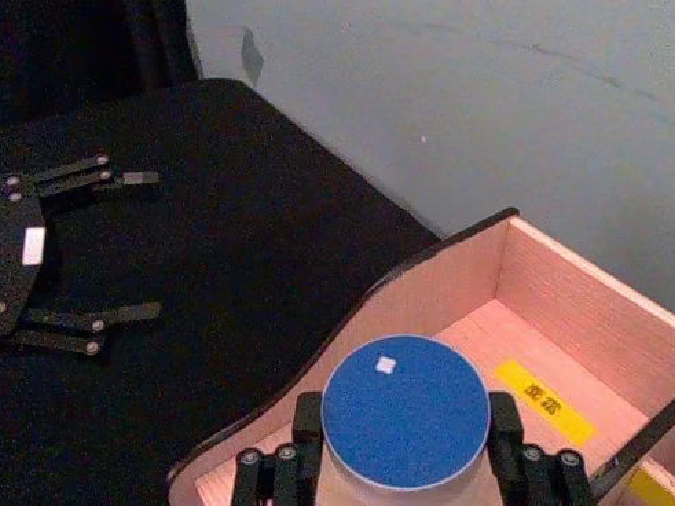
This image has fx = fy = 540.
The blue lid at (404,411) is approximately 0.046 meters in width.
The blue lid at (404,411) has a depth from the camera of 0.149 meters.
